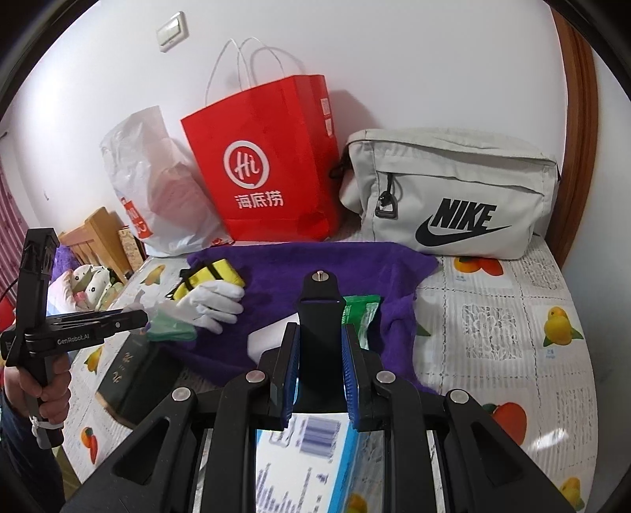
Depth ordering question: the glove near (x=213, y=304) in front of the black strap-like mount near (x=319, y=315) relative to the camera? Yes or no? no
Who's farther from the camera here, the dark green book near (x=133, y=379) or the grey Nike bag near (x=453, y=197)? Comparing the dark green book near (x=133, y=379) with the grey Nike bag near (x=453, y=197), the object at greater depth is the grey Nike bag.
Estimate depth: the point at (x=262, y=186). The point at (x=262, y=186) sits 0.368 metres from the camera.
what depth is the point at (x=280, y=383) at The point at (x=280, y=383) is at a depth of 0.074 metres.
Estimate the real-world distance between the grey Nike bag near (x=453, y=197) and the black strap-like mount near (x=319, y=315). The direct distance between the grey Nike bag near (x=453, y=197) and the black strap-like mount near (x=319, y=315) works out to 0.261 metres.
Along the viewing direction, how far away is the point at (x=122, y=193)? The camera is separated from the point at (x=122, y=193) by 0.355 metres.
